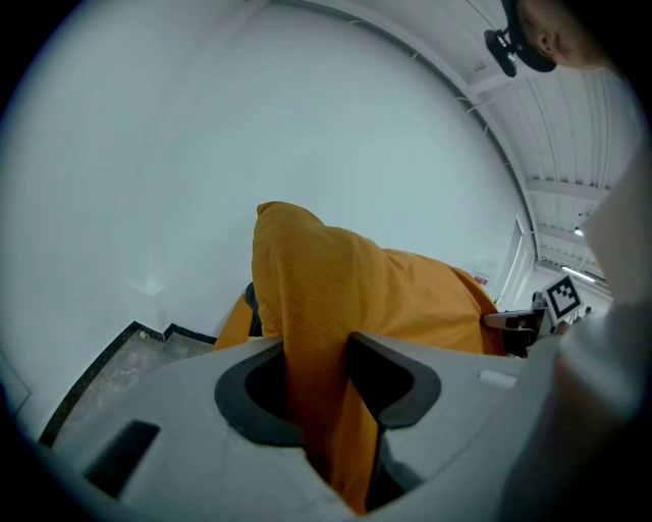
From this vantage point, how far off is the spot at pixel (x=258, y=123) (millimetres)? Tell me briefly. Roughly 606 mm from the viewpoint.
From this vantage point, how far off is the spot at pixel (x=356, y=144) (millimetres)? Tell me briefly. Roughly 772 mm from the viewpoint.
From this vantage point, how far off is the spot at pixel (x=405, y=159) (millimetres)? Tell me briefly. Roughly 875 mm from the viewpoint.
